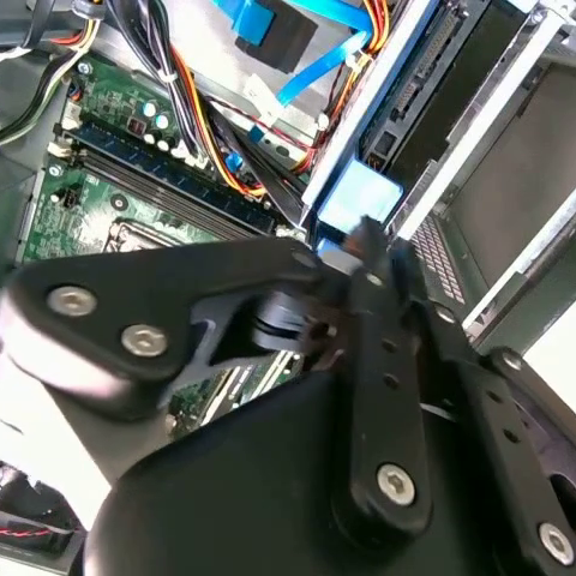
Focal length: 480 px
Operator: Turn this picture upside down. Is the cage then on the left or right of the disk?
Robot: left
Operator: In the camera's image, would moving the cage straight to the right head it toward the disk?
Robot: no
